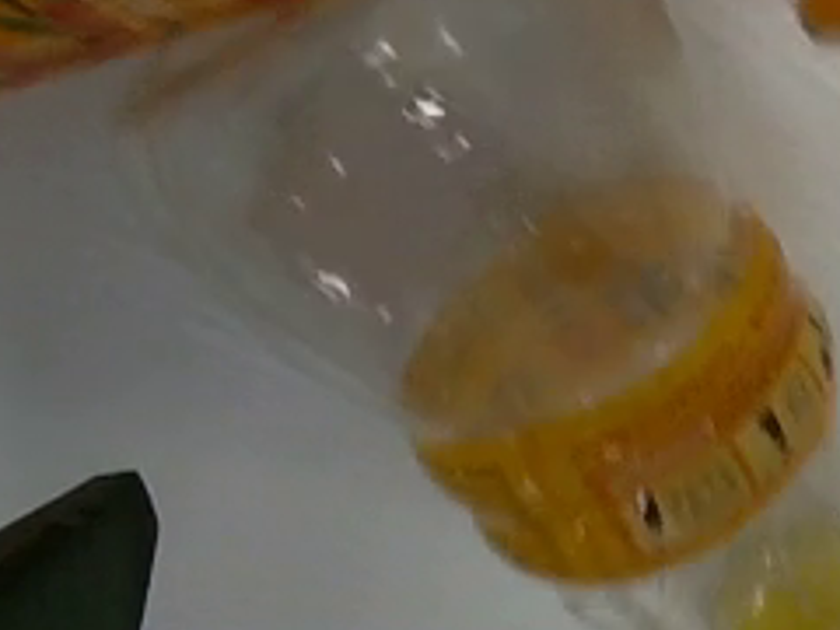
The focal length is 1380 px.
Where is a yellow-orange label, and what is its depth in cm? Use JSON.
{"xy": [614, 474], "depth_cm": 16.7}
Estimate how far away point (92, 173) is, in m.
0.20
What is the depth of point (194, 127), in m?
0.20
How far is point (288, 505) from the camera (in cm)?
22.6
